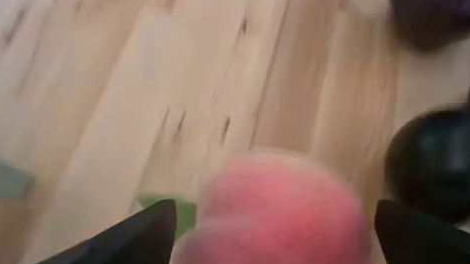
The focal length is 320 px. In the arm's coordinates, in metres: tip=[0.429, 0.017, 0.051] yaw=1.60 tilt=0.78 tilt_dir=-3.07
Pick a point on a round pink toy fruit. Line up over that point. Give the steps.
Round pink toy fruit: pixel (274, 239)
Where the gripper would land: (282, 214)
Gap right in the picture: about -0.002 m
Gap up in the picture: about -0.010 m
Picture right, in the arm's axes = (cos(yaw), sin(yaw)) = (cos(1.60), sin(1.60)) = (-0.029, 1.000)
Picture up, in the arm's axes = (-sin(yaw), cos(yaw)) = (-1.000, -0.029)
Move = gap right * picture right + gap up * picture up = -0.002 * (-0.029, 1.000) + (-0.010) * (-1.000, -0.029) = (0.010, -0.002) m
New position = tip + move = (0.429, 0.017) + (0.010, -0.002) = (0.439, 0.015) m
Distance to move = sqrt(0.010^2 + (-0.002)^2) = 0.010 m
Lined up already (within 0.02 m)? 0.010 < 0.02, so yes
